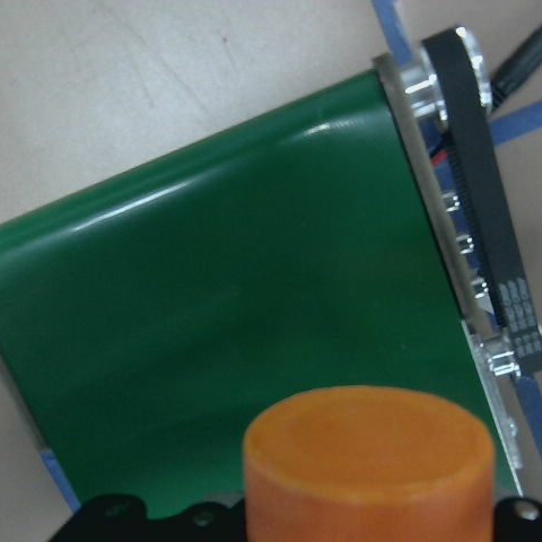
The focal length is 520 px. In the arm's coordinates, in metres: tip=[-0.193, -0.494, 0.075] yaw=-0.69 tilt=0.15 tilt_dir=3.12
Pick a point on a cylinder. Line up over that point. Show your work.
Cylinder: at (361, 463)
Going straight down, the gripper lands at: (348, 438)
Gap right in the picture ≈ 0.005 m
Gap up in the picture ≈ 0.026 m (measured parallel to the ground, though from here the point appears below the landing spot)
Picture right, in the arm's axes = (cos(yaw), sin(yaw)) = (cos(-0.69), sin(-0.69)) = (0.771, -0.637)
Picture up, in the arm's axes = (-sin(yaw), cos(yaw)) = (0.637, 0.771)
Move = gap right × picture right + gap up × picture up = 0.005 × (0.771, -0.637) + 0.026 × (0.637, 0.771) = (0.020, 0.017) m
Goal = tip + move = (-0.193, -0.494) + (0.020, 0.017) = (-0.173, -0.477) m
Length of the move = √(0.020² + 0.017²) = 0.026 m
Lined up before the move (within 0.02 m)? 0.026 ≥ 0.02, so no
